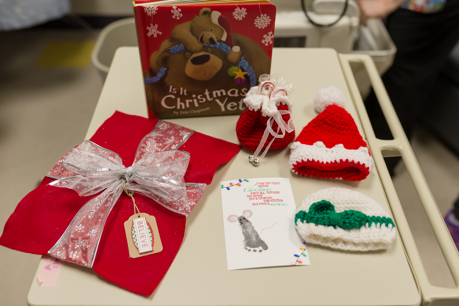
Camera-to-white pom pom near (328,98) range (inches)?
25.0 inches

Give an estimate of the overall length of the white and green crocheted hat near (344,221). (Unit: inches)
4.7 inches

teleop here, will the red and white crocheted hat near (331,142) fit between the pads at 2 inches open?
no

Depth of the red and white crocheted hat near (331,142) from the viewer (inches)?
22.8 inches

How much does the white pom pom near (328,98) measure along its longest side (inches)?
1.8 inches

